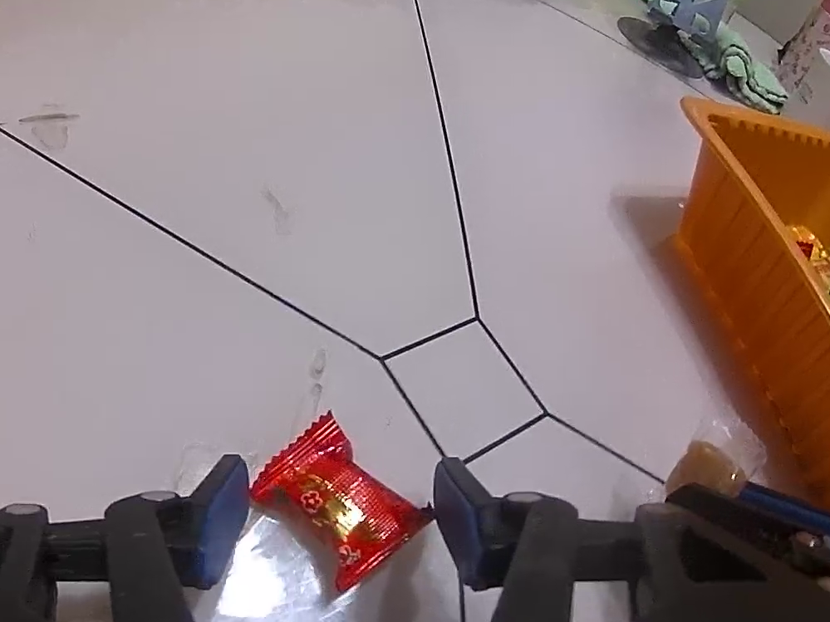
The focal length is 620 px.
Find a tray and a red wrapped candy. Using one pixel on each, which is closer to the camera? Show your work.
Tray: pixel (742, 259), depth ~ 23.8 cm
Red wrapped candy: pixel (340, 504), depth ~ 16.2 cm
Comparison: 16.2 < 23.8
Closer to the camera: red wrapped candy
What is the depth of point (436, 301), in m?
0.232
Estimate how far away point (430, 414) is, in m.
0.204
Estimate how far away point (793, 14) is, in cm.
87.2
